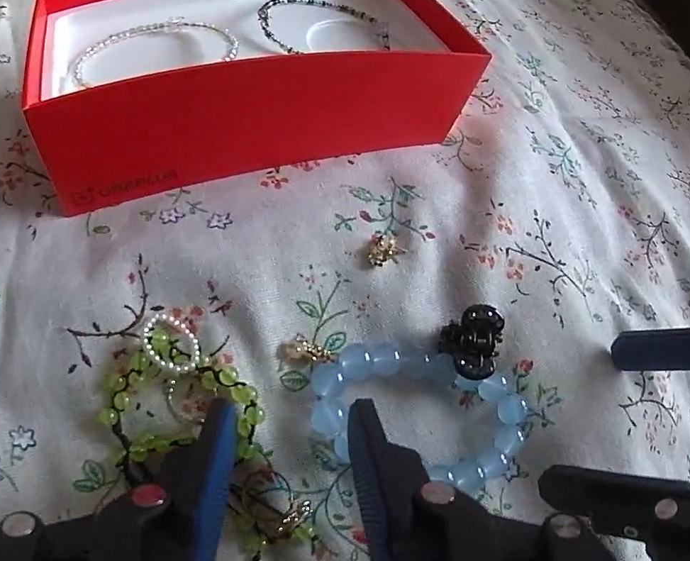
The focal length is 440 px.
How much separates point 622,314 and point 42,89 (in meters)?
0.262

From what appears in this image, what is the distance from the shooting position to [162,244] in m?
0.142

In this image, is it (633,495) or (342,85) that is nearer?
(633,495)

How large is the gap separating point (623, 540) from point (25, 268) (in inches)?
9.94

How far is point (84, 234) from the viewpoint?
0.138 meters

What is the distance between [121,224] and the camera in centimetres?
14.3

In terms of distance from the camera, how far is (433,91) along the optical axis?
170 millimetres

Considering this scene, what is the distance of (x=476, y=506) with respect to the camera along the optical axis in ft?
0.239

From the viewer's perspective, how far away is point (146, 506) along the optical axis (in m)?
0.067

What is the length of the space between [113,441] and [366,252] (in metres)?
0.109

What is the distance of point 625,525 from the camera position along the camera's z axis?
0.307 ft

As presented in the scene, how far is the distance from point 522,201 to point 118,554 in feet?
0.671

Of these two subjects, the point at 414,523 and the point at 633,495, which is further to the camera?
the point at 633,495

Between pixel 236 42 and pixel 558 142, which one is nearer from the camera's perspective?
pixel 236 42

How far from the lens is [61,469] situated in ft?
0.331

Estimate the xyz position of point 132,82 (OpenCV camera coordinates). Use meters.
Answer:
(-0.060, -0.059, 0.107)

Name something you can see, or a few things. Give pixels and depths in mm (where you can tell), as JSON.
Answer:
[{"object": "dark-bead bracelet", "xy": [323, 16]}, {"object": "green bead bracelet", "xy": [138, 404]}, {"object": "blue bead bracelet", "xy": [508, 416]}, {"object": "clear-bead bracelet", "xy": [158, 40]}, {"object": "gold earring", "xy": [382, 251], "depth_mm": 162}, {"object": "pearl ring", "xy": [170, 342]}]

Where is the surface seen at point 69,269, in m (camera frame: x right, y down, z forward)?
(-0.094, -0.005, 0.129)
